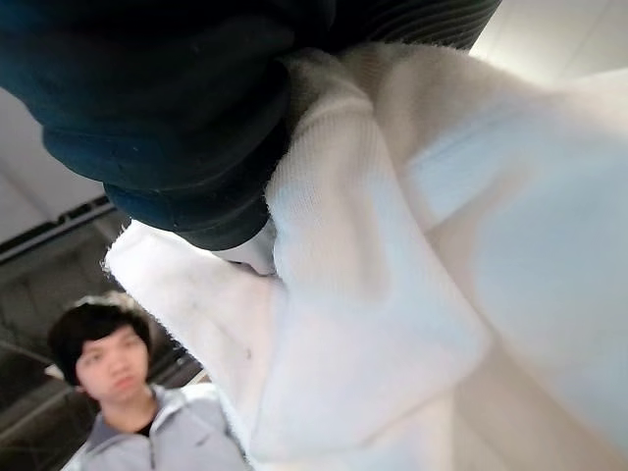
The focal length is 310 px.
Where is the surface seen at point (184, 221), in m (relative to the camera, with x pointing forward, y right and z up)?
(0.064, -0.024, 0.006)

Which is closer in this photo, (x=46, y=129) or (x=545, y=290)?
(x=46, y=129)

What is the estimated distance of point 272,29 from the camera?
0.063 metres

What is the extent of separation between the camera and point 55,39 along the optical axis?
0.123ft

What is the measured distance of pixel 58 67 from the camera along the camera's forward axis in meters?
0.040

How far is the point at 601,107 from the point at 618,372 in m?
0.071

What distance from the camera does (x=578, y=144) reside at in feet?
0.249

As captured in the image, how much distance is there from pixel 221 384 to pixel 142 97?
3.05 inches

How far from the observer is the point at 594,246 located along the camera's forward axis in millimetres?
79

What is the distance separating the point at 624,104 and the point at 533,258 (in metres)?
0.042

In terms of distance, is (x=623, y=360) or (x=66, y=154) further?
(x=623, y=360)

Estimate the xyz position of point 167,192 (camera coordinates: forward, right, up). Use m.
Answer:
(0.064, -0.027, 0.012)

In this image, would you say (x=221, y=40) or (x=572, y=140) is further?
(x=572, y=140)

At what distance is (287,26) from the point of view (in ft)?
0.212

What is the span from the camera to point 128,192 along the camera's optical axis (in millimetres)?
66

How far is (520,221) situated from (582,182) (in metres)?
0.017

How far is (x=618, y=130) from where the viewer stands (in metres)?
0.073

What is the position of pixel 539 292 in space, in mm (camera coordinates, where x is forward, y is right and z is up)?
(82, 63, -11)

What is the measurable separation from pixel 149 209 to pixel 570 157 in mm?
100

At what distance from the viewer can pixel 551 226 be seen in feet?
0.263
